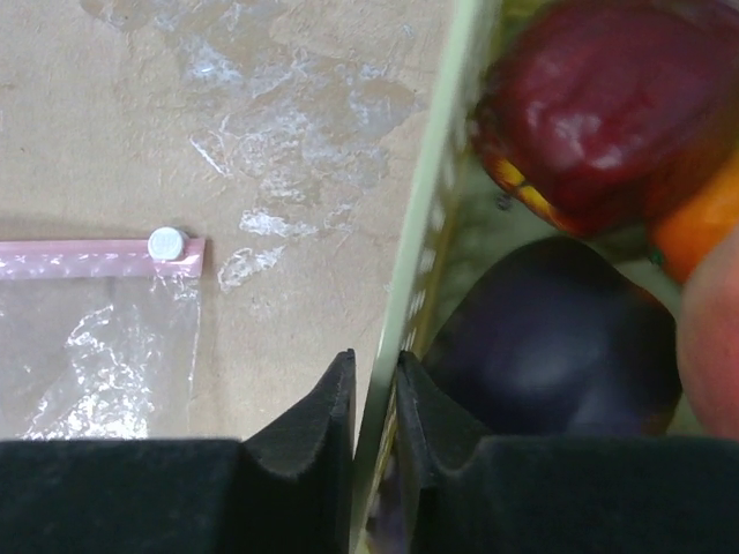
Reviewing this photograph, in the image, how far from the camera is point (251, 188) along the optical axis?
219 millimetres

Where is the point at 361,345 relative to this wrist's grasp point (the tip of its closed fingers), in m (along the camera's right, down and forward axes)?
(-0.005, 0.001, 0.068)

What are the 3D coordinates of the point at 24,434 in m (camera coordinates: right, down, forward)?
(-0.165, 0.075, 0.240)

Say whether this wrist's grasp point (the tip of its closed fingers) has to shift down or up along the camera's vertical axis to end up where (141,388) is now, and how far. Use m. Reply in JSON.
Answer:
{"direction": "down", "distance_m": 0.023}

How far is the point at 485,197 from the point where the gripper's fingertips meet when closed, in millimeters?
85

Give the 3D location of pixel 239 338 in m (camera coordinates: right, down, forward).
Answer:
(-0.057, 0.027, 0.223)

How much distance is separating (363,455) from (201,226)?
144 mm

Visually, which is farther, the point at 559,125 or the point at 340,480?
the point at 559,125

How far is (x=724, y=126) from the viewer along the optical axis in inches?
5.10

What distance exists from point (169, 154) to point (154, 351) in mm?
89

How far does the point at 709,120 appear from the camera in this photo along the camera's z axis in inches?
4.96

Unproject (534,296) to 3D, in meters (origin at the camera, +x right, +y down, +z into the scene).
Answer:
(0.047, 0.005, 0.142)

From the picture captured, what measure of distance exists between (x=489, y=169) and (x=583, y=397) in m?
0.074

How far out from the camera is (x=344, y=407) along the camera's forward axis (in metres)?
0.103

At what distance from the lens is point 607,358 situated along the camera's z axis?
0.130 metres

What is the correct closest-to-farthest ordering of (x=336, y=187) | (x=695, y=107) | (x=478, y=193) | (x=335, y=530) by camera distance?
1. (x=335, y=530)
2. (x=695, y=107)
3. (x=478, y=193)
4. (x=336, y=187)

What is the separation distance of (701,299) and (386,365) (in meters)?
0.078

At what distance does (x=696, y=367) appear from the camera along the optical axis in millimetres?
114

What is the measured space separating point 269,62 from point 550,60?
0.127 m

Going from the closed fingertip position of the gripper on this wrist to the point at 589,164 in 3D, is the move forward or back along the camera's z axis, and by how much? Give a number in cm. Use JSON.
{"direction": "back", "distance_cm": 1.9}

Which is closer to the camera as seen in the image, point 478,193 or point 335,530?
point 335,530

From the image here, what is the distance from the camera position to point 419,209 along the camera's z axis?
127 mm

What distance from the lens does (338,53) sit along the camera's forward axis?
8.31 inches

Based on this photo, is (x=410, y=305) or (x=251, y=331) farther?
(x=251, y=331)

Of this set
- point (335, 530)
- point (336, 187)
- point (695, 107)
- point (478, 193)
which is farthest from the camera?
point (336, 187)

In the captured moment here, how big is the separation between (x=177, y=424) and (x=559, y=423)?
172 millimetres

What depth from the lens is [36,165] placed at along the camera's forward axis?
233mm
